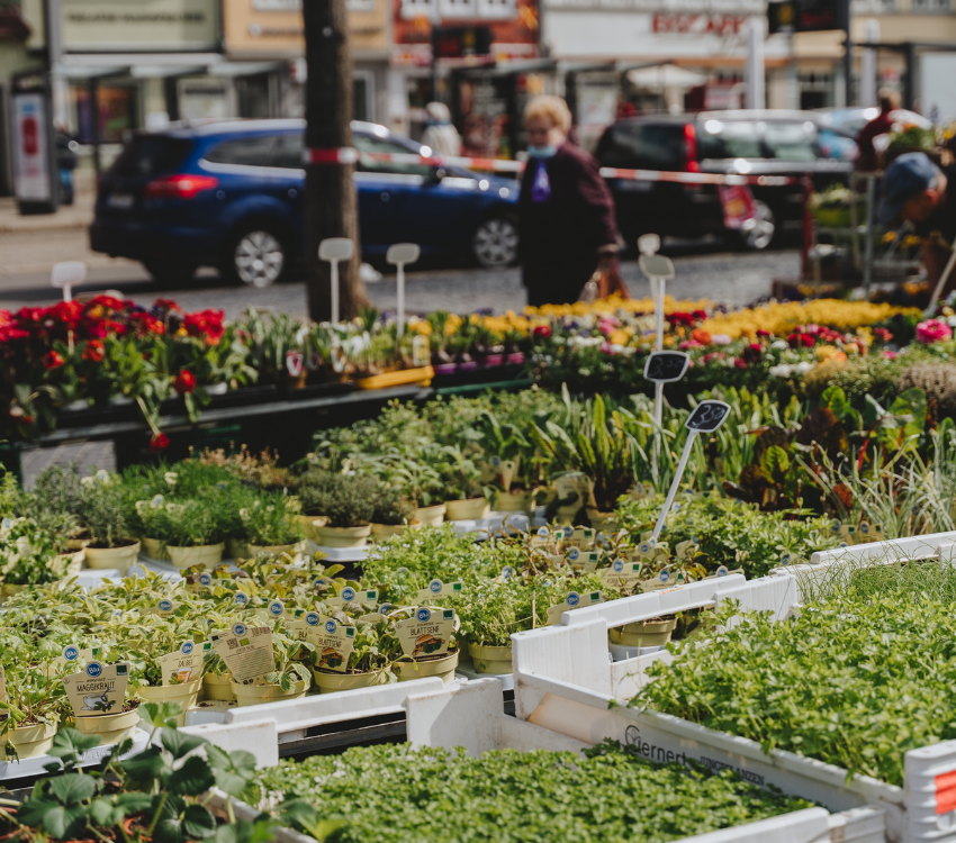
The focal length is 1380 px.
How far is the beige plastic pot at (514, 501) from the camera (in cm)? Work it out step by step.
Edge pixels: (496, 499), (532, 502)
True span ≈ 12.9 cm
Span in the image = sqrt((532 - 496)^2 + (502 - 499)^2) = 36 px
Distance = focal length * true span / span in the image = 1380 * 12.9 / 36 = 494.5 cm
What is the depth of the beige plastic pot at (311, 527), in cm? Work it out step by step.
Edge pixels: (297, 518), (327, 518)
True span ≈ 10.0 cm
Span in the image = 327 - 297 = 30 px
Distance = focal length * true span / span in the image = 1380 * 10.0 / 30 = 460.0 cm
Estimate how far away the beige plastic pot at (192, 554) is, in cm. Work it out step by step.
Edge pixels: (167, 550), (224, 547)
True span ≈ 18.2 cm
Span in the image = sqrt((224 - 167)^2 + (550 - 547)^2) = 57 px
Distance = focal length * true span / span in the image = 1380 * 18.2 / 57 = 440.6 cm
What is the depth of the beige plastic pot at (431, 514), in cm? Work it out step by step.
Edge pixels: (414, 517), (446, 511)
True span ≈ 11.1 cm
Span in the image = sqrt((446 - 414)^2 + (517 - 511)^2) = 33 px
Distance = focal length * true span / span in the image = 1380 * 11.1 / 33 = 464.2 cm
